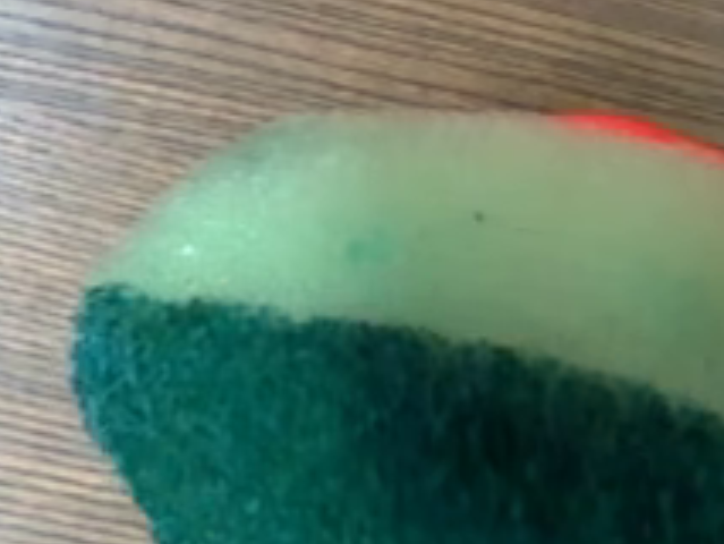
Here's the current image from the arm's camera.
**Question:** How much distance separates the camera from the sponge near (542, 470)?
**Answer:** Looks like 7.0 cm.

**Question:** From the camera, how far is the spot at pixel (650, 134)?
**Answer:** Estimated at 21.0 cm.

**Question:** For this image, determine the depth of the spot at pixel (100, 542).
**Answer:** The spot at pixel (100, 542) sits about 22.1 cm away.

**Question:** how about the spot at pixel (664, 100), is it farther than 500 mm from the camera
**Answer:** Nope

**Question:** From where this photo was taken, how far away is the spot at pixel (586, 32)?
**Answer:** The spot at pixel (586, 32) sits about 21.2 cm away.

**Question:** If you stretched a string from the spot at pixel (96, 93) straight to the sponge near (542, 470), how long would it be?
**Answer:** roughly 15.7 cm

